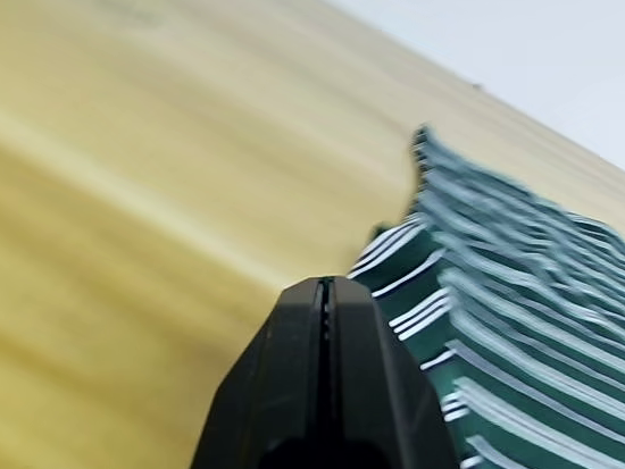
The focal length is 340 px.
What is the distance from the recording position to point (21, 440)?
3.11 inches

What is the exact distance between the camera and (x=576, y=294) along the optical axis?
23.7 cm

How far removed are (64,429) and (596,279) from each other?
34.1 cm

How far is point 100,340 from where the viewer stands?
3.97 inches

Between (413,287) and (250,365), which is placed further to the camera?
(413,287)

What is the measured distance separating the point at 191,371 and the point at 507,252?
8.83 inches

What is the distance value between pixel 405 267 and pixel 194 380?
12.1 centimetres

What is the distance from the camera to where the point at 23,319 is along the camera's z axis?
0.096 m

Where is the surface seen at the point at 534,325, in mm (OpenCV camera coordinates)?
(126, 52, 193)

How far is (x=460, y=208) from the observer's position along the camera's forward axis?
10.41 inches

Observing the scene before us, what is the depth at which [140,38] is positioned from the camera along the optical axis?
254 mm

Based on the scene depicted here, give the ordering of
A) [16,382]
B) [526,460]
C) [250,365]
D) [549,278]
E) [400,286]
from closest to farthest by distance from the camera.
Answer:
[250,365] < [16,382] < [526,460] < [400,286] < [549,278]

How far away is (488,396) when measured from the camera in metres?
0.146

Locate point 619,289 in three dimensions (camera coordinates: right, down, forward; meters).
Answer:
(0.252, 0.045, 0.278)

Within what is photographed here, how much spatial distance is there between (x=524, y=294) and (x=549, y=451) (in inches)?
3.76

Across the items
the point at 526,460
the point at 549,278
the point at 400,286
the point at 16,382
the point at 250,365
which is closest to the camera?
the point at 250,365

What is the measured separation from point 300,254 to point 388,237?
6.1 centimetres

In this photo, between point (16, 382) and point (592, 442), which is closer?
point (16, 382)

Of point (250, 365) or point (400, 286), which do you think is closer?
point (250, 365)

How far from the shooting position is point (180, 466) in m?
0.087

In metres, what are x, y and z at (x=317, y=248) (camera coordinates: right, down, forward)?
(0.003, 0.007, 0.171)

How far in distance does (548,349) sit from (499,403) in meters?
0.061

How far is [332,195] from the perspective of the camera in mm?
210
